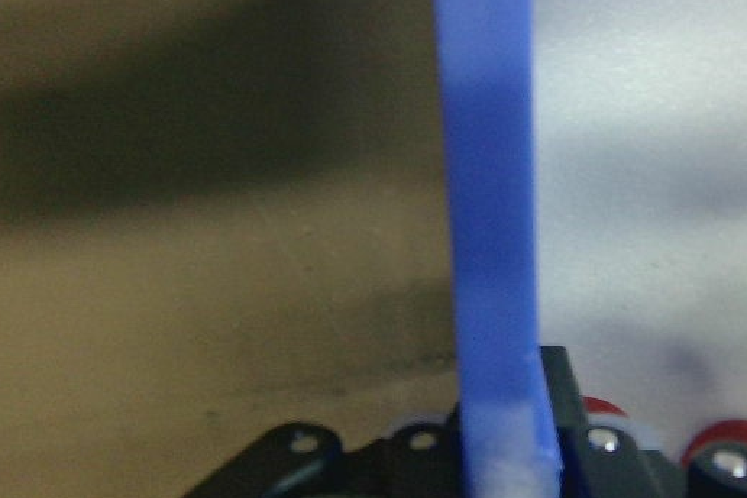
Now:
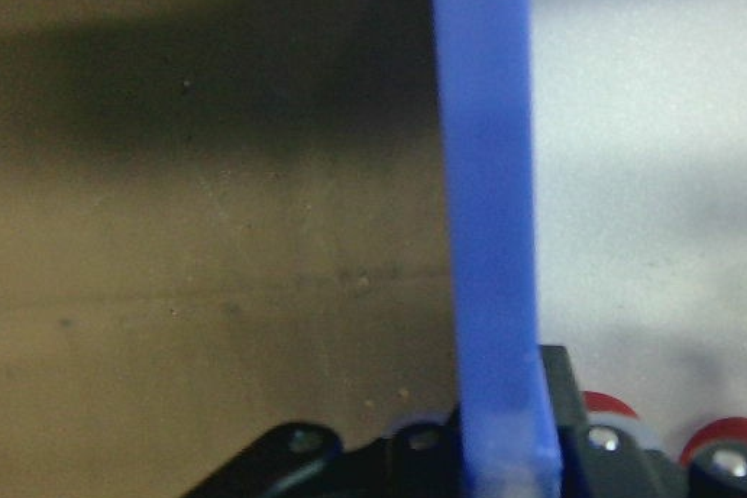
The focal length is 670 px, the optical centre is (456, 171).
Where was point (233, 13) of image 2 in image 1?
[332, 168]
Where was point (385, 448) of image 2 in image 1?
on the gripper
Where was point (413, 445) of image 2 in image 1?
on the gripper
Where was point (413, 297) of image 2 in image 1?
hidden
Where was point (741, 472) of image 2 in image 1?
on the gripper
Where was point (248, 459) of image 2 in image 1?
on the gripper
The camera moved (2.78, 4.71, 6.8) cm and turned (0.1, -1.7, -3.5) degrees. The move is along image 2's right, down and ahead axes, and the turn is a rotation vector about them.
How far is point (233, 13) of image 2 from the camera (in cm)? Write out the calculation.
Same point in image 1: (332, 168)
Lens distortion: small
Corrected for the turn = (332, 168) rotated by (-0.1, 1.7, 3.5) degrees = (353, 162)
Disparity in y = 162 - 13 = 149 px
Pixels from centre = 162 - 171 = -9 px
Depth = (focal length · move down - pixels from centre · move ahead) / disparity = (670 · 4.71 - (-9) · 6.8) / 149 = (3155.7 - (-61.2)) / 149 = 3216.9 / 149 = 21.6 cm
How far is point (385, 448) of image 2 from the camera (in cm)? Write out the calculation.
Same point in image 1: it moves with the camera, so can't triangulate
Estimated depth ≈ 11.2 cm
